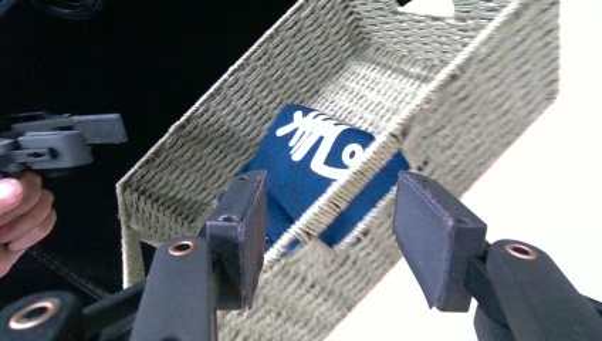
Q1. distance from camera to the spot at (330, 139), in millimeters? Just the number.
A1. 297

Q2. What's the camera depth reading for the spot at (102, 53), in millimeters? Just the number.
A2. 728

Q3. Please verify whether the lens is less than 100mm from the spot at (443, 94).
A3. No

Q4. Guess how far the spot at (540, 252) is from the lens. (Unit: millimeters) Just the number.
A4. 66

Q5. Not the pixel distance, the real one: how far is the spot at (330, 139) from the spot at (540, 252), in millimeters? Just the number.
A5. 237

